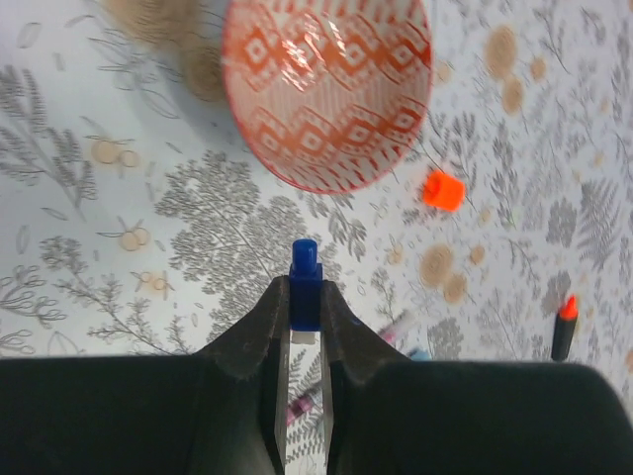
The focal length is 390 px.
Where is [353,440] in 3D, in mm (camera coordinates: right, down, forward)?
(7, 30, 58)

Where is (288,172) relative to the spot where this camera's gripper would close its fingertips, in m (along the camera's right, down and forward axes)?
(-0.009, -0.051, 0.041)

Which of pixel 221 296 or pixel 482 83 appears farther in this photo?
pixel 482 83

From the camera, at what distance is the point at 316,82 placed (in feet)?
0.744

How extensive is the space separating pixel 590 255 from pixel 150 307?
20.51 inches

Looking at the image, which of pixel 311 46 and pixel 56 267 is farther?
pixel 311 46

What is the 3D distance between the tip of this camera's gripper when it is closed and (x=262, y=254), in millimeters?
106

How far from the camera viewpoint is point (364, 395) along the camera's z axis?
45 mm

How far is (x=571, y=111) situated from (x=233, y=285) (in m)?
0.372

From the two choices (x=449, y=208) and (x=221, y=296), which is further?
(x=449, y=208)

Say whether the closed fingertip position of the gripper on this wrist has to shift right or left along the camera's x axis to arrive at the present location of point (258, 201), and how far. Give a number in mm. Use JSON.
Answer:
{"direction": "left", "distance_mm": 30}

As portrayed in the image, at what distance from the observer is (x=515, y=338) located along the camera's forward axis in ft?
1.466

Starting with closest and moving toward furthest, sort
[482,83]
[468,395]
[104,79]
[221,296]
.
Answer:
1. [468,395]
2. [104,79]
3. [221,296]
4. [482,83]

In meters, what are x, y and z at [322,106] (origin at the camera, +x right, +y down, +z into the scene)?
(0.008, -0.080, 0.231)

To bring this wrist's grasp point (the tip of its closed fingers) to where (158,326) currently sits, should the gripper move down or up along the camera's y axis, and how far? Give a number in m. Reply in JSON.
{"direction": "down", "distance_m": 0.032}

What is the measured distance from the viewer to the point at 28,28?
0.165 m

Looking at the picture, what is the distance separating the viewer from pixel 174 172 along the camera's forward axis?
0.692 ft

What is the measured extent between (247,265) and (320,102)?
0.110 metres

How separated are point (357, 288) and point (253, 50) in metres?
0.181

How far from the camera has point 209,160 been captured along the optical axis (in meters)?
0.218

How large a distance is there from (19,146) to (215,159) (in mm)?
91

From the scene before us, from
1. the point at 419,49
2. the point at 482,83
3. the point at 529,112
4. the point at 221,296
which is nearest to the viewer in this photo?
the point at 419,49

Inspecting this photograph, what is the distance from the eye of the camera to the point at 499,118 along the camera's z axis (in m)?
0.332

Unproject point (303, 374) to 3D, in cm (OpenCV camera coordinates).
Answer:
(-0.4, 10.2, 29.6)

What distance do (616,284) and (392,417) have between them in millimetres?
677

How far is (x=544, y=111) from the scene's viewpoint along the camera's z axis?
361mm

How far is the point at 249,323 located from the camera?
0.098 m
